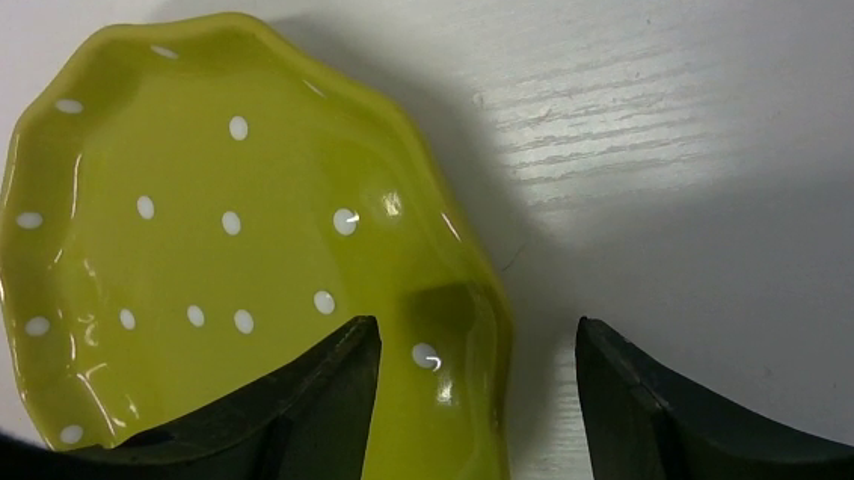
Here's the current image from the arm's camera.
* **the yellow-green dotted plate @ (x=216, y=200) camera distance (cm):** 17.9
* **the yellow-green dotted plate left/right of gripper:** left
